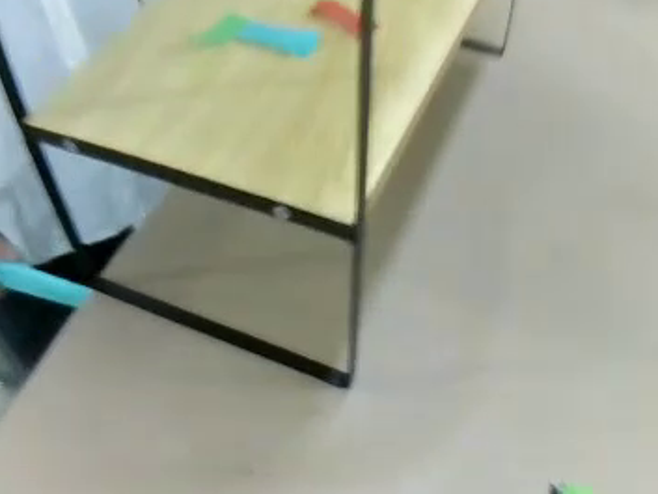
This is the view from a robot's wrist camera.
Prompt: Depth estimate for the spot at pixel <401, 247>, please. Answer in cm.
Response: Its depth is about 50.1 cm.

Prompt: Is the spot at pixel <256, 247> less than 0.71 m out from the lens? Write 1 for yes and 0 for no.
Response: 1

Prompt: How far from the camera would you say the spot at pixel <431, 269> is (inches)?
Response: 19.2 in, roughly.

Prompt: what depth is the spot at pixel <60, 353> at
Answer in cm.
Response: Roughly 44.4 cm from the viewpoint.

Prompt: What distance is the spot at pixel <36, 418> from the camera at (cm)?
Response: 41.3 cm or so.

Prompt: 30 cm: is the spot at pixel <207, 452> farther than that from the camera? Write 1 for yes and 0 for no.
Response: 1

